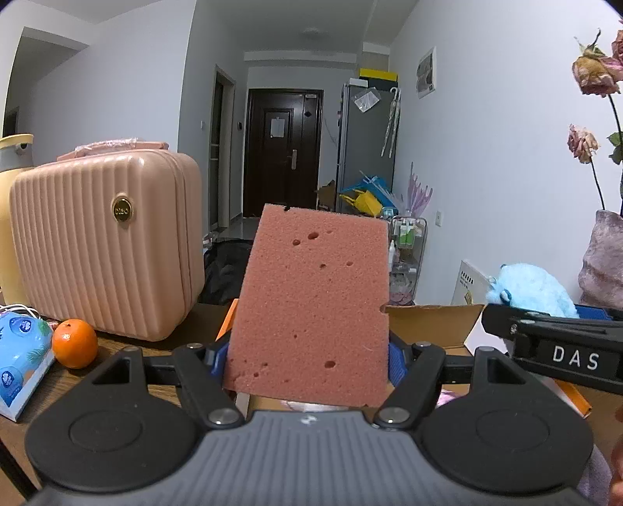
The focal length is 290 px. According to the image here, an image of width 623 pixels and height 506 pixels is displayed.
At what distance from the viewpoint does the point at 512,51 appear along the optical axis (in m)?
0.72

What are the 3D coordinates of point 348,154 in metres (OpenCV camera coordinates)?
(0.365, -1.012, 2.661)

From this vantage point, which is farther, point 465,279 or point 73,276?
point 465,279

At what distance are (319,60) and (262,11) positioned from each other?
1.45 m

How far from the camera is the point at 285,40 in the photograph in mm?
3166

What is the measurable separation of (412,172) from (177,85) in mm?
2146

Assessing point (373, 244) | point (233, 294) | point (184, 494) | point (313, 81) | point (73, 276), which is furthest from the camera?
point (313, 81)

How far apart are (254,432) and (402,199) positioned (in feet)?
8.33

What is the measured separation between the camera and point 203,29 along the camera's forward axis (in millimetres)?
2084

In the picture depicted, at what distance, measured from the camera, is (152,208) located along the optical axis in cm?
26.4

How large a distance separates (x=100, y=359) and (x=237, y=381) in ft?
0.96

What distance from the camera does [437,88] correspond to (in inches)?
60.99

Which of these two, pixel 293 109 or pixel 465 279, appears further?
pixel 293 109

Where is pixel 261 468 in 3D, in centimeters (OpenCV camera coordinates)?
(-0.9, 3.8, 4.3)

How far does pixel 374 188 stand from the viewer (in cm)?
234.4

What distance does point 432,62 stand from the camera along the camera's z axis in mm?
1527

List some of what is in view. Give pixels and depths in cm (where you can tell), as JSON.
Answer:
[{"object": "pink ribbed case", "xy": [105, 241], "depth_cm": 26.7}, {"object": "open cardboard box", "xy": [428, 323], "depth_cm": 34.4}, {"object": "blue tissue pack", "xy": [20, 354]}, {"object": "plush", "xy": [534, 290], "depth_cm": 13.6}, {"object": "pink sponge", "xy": [312, 300], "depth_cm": 12.7}]

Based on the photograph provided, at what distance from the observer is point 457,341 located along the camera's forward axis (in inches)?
14.16
